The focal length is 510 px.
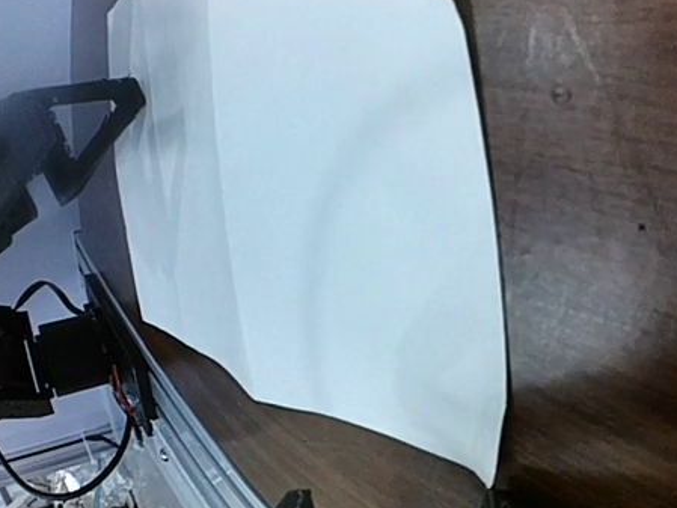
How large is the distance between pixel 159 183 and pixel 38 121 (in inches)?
3.38

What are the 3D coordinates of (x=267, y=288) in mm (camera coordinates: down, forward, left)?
(10, 150, 21)

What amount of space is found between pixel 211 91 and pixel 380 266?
0.304 feet

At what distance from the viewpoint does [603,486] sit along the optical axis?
0.230 ft

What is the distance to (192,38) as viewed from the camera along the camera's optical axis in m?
0.167

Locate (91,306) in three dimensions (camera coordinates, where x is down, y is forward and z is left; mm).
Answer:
(51, 459, 241)

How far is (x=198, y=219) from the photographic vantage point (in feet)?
0.617

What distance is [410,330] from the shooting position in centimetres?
10.2

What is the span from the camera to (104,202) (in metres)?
0.353

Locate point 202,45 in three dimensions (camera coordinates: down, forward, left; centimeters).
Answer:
(-7.0, 16.1, 4.7)

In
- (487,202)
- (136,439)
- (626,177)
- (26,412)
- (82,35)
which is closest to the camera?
(626,177)

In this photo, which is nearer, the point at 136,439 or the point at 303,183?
the point at 303,183

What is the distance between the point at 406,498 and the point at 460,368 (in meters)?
0.046

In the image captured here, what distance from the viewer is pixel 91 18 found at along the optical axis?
0.337m

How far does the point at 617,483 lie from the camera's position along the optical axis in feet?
0.222

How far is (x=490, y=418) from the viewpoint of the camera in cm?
8.8

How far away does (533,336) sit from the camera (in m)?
0.078

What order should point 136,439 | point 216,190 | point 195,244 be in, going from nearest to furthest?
point 216,190, point 195,244, point 136,439

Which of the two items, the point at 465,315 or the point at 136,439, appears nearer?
the point at 465,315

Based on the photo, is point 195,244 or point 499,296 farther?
point 195,244

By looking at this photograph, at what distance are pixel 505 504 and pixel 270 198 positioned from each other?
9.6 cm

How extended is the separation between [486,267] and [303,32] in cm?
7.0
